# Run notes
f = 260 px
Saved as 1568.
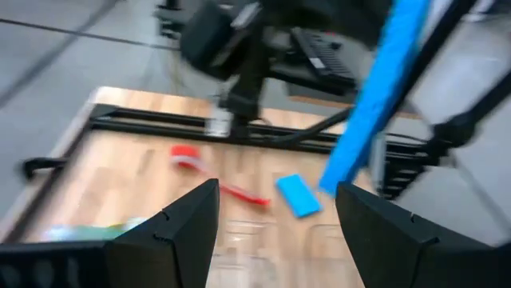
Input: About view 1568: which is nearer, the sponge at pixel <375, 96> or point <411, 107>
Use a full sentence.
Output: The sponge at pixel <375, 96> and point <411, 107> differ in depth, and the closer of them is the sponge at pixel <375, 96>.
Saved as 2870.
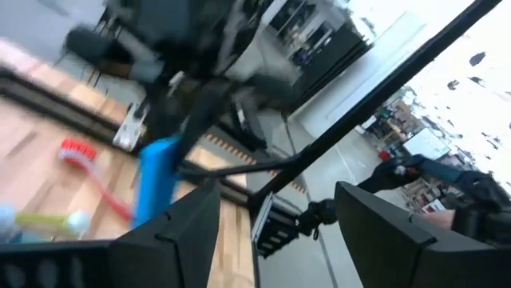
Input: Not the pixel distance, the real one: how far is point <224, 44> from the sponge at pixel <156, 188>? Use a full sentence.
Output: As the crow flies, point <224, 44> to the sponge at pixel <156, 188> is 12.6 cm.
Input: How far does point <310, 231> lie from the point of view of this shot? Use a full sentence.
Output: Relative to the camera, point <310, 231> sits at a depth of 92.8 cm.
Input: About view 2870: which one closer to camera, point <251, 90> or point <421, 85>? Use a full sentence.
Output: Measured from the camera, the closer of point <251, 90> and point <421, 85> is point <251, 90>.
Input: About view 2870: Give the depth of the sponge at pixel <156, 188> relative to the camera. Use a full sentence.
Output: Along the camera's viewing axis, the sponge at pixel <156, 188> is 19.8 cm out.
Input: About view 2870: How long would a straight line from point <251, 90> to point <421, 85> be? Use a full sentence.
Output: The straight-line distance between point <251, 90> and point <421, 85> is 526.6 cm.
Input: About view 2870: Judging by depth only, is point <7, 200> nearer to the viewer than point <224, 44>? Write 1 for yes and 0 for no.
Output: 0
